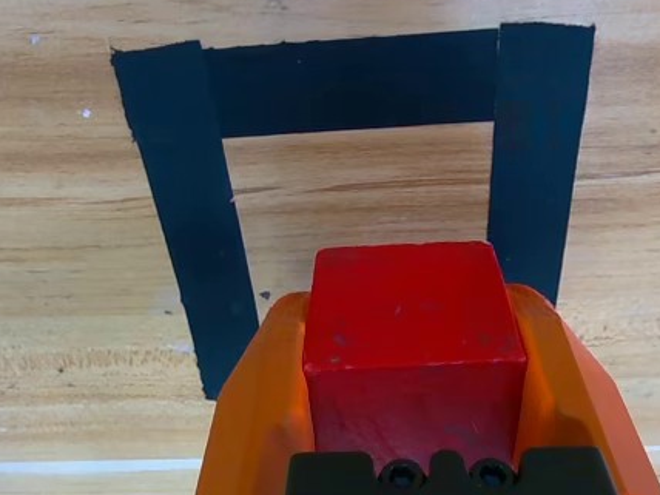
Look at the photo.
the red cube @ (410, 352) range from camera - 11 cm
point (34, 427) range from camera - 20 cm
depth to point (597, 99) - 13 cm
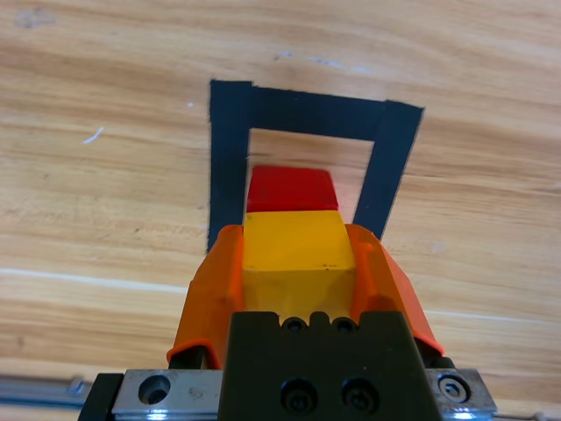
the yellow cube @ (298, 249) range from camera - 12 cm
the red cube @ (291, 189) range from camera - 16 cm
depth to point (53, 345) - 26 cm
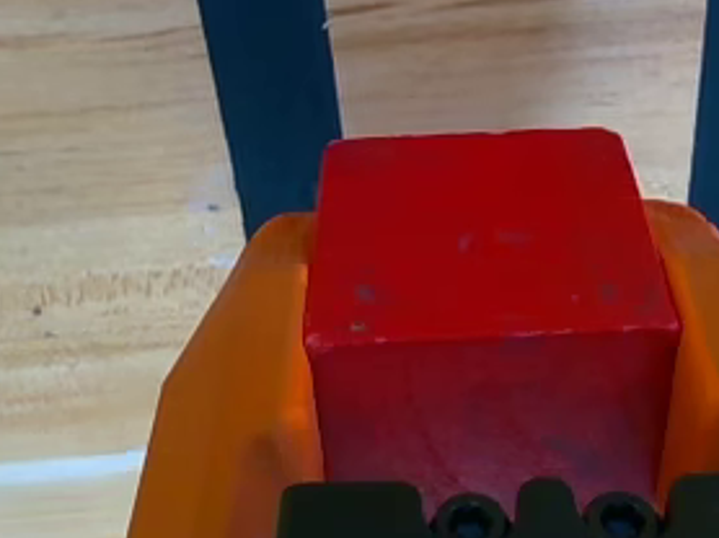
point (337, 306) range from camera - 12 cm
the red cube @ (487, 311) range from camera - 11 cm
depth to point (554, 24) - 16 cm
